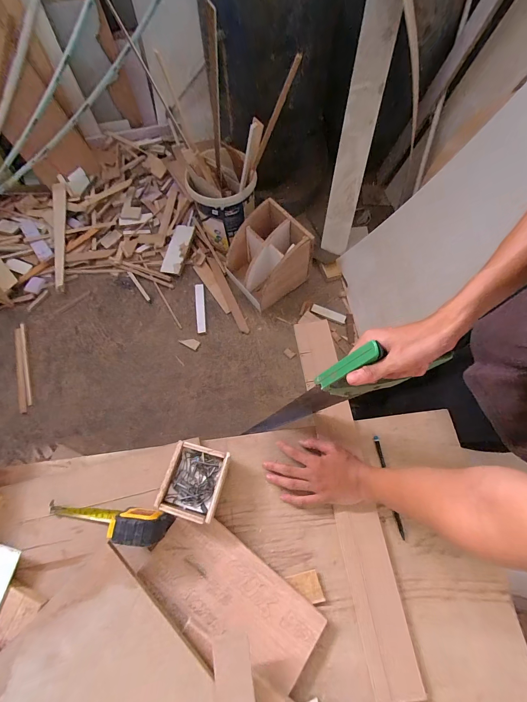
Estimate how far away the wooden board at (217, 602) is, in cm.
45.2
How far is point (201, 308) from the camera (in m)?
1.47
